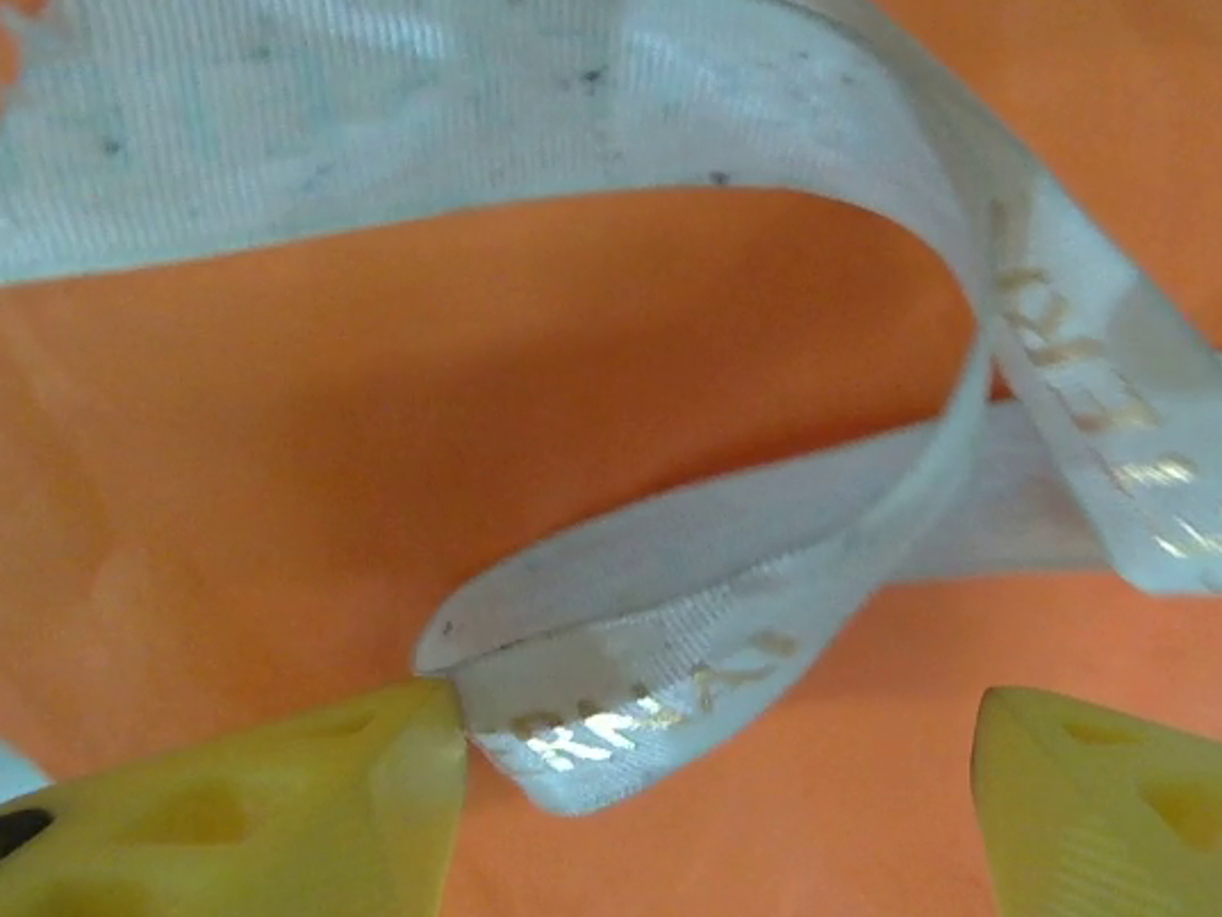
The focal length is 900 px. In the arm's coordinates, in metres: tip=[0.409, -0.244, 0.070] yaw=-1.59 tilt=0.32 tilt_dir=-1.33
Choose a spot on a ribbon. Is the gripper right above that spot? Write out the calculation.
Ribbon: pixel (422, 30)
Spot straight below the gripper: (711, 706)
Gap right in the image: about -0.022 m
Gap up in the image: about 0.068 m
Image right, in the arm's axes = (cos(yaw), sin(yaw)) = (cos(-1.59), sin(-1.59)) = (-0.019, -1.000)
Image up, in the arm's axes = (-sin(yaw), cos(yaw)) = (1.000, -0.019)
Move = gap right * image right + gap up * image up = -0.022 * (-0.019, -1.000) + 0.068 * (1.000, -0.019) = (0.068, 0.021) m
Target = tip + move = (0.409, -0.244) + (0.068, 0.021) = (0.477, -0.223) m
Distance to move = sqrt(0.068^2 + 0.021^2) = 0.071 m
Lined up (within 0.02 m)? 0.071 >= 0.02, so no
